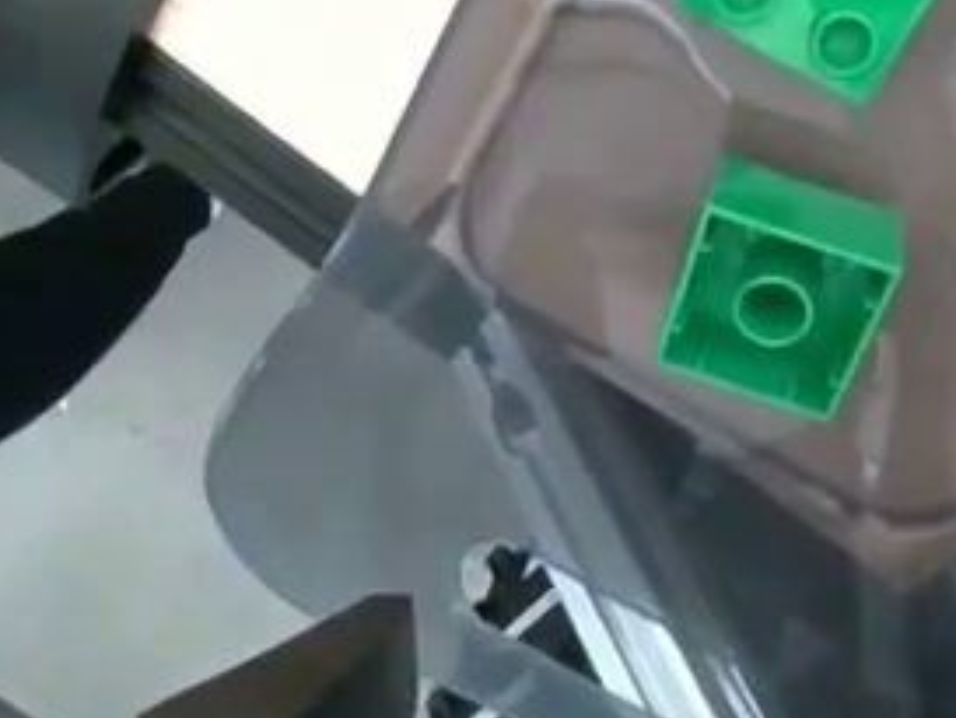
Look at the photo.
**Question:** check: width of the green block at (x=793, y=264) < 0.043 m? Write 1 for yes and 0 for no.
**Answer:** 1

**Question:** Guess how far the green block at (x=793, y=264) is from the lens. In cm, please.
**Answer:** 18.4 cm

